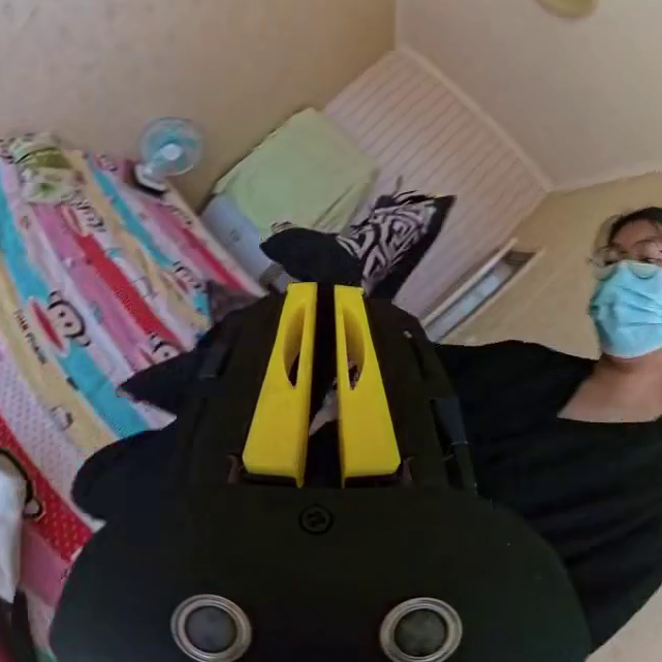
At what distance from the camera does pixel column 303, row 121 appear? ~242.0 centimetres.
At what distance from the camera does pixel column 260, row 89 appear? ~183.5 centimetres.
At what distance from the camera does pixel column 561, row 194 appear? ~229.4 centimetres.
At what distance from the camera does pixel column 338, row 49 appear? ~191.7 centimetres.
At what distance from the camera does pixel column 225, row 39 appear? ~117.6 centimetres.
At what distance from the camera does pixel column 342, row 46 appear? ~191.2 centimetres.
